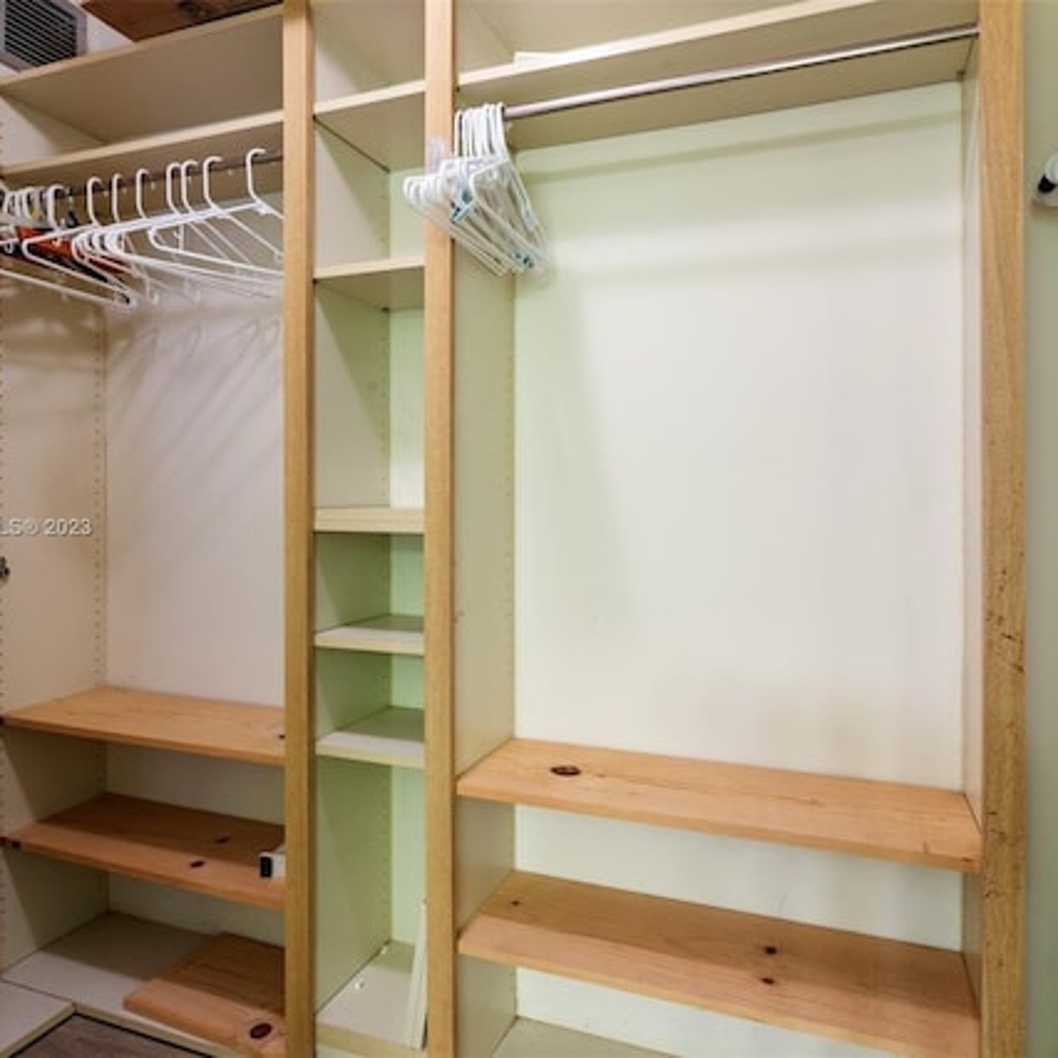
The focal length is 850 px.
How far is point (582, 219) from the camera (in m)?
1.52
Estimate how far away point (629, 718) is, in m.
1.51
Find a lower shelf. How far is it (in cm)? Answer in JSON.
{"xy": [160, 845], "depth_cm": 169.1}
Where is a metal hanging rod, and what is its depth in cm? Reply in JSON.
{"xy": [741, 73], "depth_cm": 119.9}
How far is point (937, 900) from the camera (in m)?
1.35
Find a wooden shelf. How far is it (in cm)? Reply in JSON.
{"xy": [736, 800], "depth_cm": 128.3}
